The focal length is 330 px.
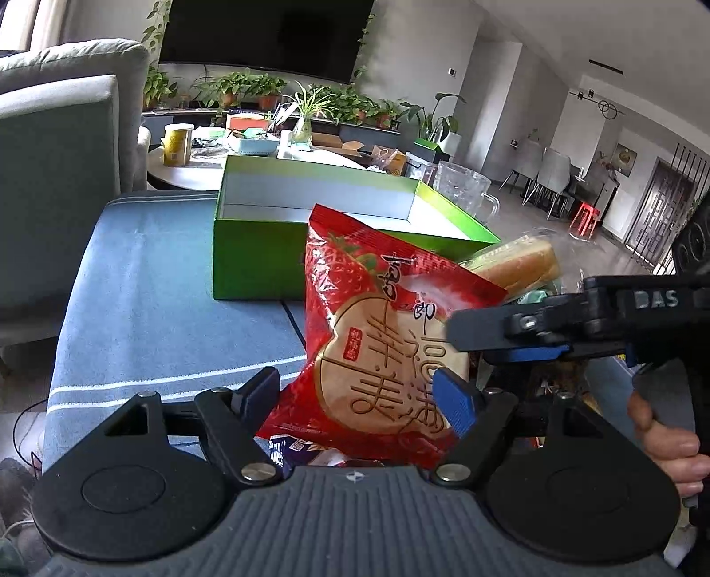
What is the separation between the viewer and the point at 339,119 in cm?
243.6

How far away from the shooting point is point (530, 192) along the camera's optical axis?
3.965 meters

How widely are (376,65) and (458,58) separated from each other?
1142 mm

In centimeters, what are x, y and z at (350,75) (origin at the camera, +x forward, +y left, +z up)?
(240.9, 1.8, 190.5)

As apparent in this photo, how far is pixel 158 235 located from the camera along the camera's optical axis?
299 millimetres

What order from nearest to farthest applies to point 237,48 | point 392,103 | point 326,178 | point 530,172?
point 326,178, point 237,48, point 392,103, point 530,172

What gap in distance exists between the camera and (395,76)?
8.664 feet

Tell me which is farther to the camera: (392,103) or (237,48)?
(392,103)

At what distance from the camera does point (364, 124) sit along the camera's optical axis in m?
2.603

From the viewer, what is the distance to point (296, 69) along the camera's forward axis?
7.052 feet

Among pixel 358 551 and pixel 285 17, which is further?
pixel 285 17

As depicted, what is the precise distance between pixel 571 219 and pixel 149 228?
17.679 ft

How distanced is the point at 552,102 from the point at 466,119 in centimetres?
195.9

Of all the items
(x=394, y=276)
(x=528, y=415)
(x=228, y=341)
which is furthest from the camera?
(x=228, y=341)

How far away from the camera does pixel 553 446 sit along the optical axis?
6.1cm

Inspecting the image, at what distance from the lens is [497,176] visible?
434.6 centimetres

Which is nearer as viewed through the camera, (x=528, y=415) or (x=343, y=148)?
(x=528, y=415)

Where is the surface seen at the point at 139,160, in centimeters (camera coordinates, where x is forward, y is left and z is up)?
(60.2, 49.1, 31.3)

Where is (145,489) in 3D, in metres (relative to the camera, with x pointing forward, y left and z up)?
(0.047, 0.040, -0.037)

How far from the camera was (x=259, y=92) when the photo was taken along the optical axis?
2.025m

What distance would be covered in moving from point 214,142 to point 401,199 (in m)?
0.819

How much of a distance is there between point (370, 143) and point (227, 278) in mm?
2815

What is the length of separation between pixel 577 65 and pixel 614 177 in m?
2.038
